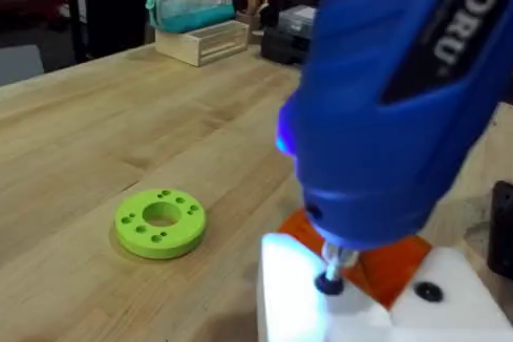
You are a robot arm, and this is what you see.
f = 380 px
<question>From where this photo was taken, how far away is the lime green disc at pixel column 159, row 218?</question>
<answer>0.398 meters.</answer>
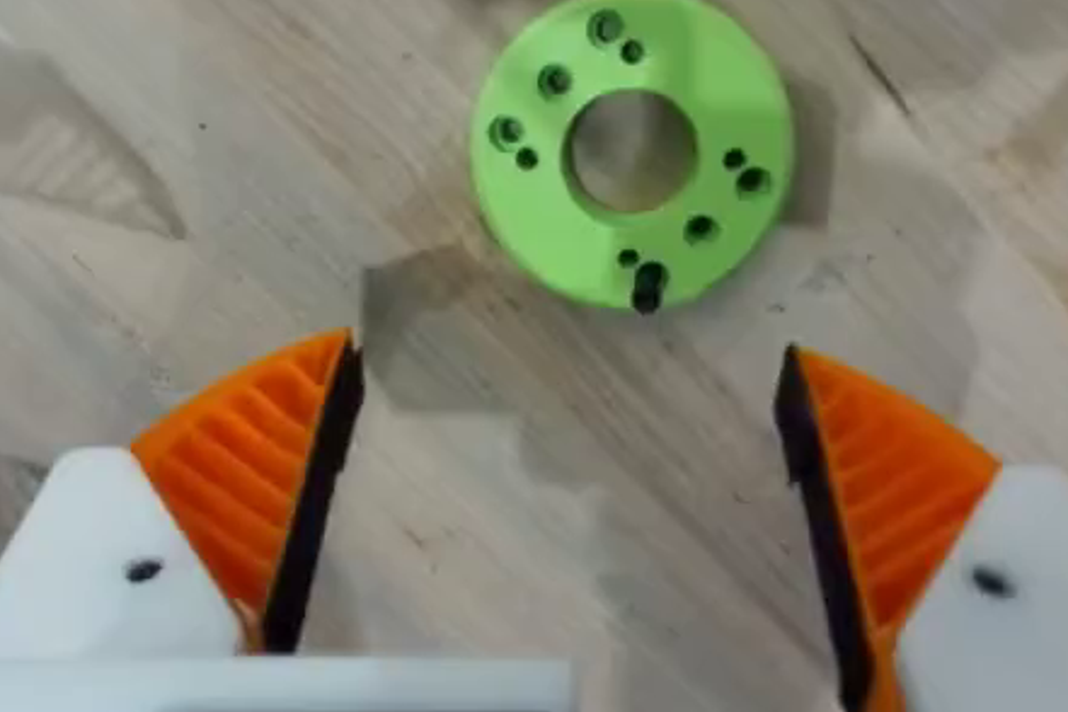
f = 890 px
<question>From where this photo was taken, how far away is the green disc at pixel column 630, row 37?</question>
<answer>0.234 meters.</answer>
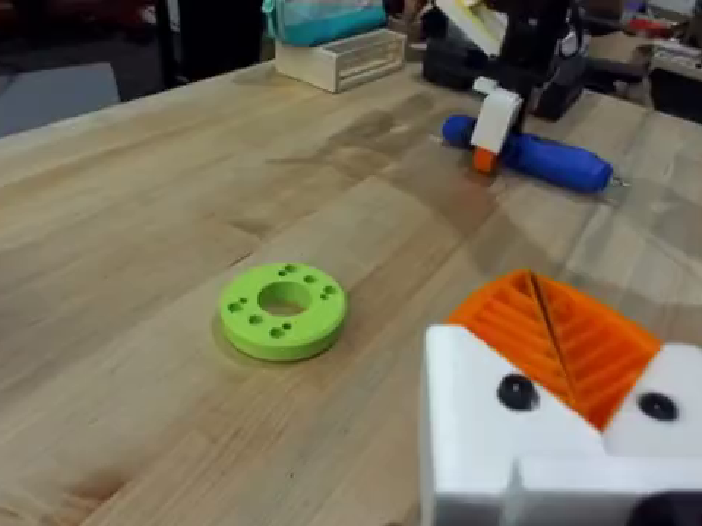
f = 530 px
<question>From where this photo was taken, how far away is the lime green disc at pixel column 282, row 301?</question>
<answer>0.399 meters.</answer>
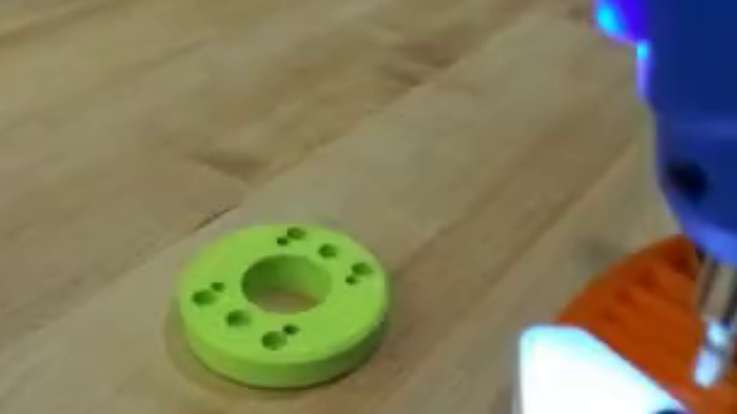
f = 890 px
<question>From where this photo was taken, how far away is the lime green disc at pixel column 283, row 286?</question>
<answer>0.399 meters.</answer>
